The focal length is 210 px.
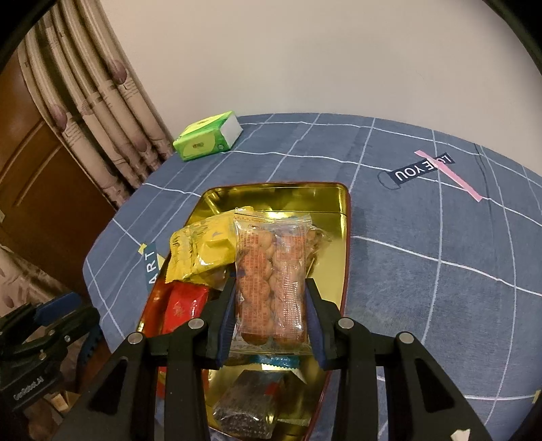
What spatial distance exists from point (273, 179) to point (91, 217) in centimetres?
87.0

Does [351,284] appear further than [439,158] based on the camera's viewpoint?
No

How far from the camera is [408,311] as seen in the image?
14.7 cm

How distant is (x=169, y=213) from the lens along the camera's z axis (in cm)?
33.6

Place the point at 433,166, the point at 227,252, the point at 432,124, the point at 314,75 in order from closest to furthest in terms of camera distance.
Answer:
the point at 227,252 < the point at 433,166 < the point at 432,124 < the point at 314,75

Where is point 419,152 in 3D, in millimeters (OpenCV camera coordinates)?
(240, -127, 255)

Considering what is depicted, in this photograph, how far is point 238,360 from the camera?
160 mm

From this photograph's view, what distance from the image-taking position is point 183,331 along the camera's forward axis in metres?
0.070

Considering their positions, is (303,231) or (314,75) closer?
(303,231)

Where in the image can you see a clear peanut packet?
(271,271)

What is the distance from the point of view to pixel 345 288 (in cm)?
13.4

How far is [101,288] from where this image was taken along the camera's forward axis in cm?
27.9

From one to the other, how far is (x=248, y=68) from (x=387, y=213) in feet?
1.506

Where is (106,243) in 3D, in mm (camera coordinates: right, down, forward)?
(-369, 28, 363)

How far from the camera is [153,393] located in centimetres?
5.0

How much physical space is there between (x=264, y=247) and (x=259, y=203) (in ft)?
0.451

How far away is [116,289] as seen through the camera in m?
0.267

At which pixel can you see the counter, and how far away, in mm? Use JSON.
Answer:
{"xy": [423, 288], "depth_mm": 153}

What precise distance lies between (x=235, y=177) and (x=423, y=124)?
38.2 cm
